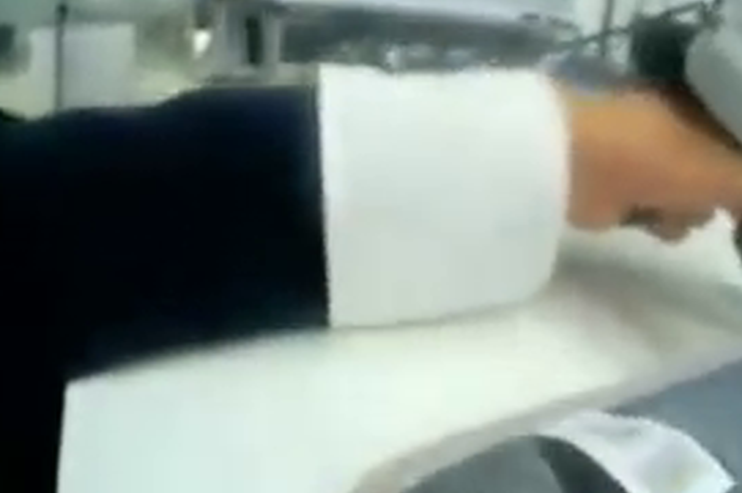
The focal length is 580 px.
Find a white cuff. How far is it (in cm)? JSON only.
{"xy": [447, 168], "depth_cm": 19.5}
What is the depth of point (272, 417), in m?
0.161
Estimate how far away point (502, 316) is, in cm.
23.4
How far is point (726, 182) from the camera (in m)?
0.209
